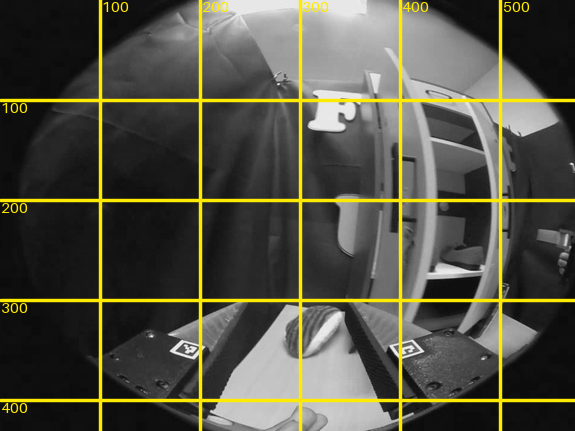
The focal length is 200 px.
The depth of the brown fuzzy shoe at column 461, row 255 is 40.8 centimetres.
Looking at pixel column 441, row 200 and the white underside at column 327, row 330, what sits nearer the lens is the white underside at column 327, row 330.
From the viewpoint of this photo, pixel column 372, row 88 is 43.4 centimetres away.
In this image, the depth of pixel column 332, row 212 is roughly 78.6 centimetres.
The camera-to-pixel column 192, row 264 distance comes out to 40.2 centimetres.
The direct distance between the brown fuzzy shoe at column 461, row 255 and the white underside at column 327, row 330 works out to 51.1 centimetres.
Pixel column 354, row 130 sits 75.0 centimetres from the camera.
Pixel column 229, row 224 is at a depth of 53.9 centimetres.
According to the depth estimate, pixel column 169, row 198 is 34.1 centimetres from the camera.
